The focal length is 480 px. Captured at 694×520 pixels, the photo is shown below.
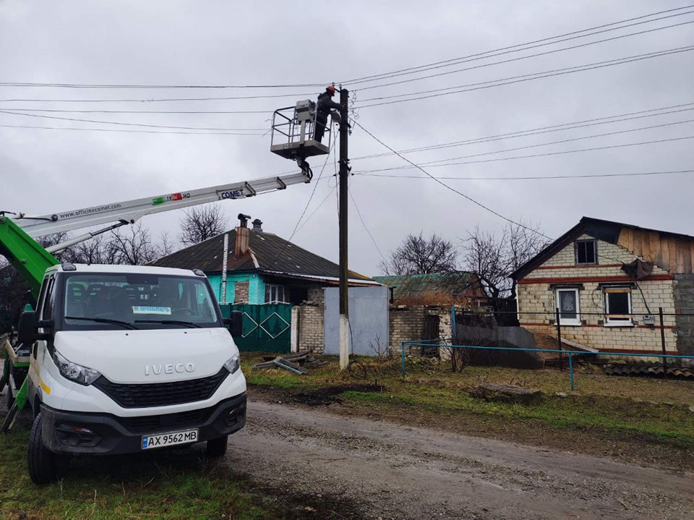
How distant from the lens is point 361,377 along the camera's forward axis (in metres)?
11.6

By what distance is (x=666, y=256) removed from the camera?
16.6 metres

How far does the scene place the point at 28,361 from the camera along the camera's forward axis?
247 inches

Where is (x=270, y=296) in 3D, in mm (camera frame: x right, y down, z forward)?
(-3792, 1816, 23734)

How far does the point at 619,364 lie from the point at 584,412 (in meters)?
8.77

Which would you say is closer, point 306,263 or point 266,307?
point 266,307

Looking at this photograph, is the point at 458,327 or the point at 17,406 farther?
the point at 458,327

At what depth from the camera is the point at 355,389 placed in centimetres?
1027

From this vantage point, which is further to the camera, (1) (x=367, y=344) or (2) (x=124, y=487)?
(1) (x=367, y=344)

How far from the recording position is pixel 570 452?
618cm

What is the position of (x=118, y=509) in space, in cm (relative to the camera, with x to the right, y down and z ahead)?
(-195, 212, 410)

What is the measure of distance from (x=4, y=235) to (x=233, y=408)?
4.42 metres

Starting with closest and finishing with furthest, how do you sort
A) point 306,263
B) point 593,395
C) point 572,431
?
point 572,431 → point 593,395 → point 306,263

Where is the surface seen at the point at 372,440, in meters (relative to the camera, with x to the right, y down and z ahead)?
(0.35, 2.47, 6.59)

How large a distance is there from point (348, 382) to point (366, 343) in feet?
12.3

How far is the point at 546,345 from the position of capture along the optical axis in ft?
57.1

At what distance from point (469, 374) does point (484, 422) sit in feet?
15.4

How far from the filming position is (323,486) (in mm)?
4762

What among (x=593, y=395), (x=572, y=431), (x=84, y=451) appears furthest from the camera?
(x=593, y=395)

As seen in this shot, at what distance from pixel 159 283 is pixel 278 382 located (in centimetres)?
642

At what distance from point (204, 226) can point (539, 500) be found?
49.4 metres

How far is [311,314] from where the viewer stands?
16.3m

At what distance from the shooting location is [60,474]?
185 inches
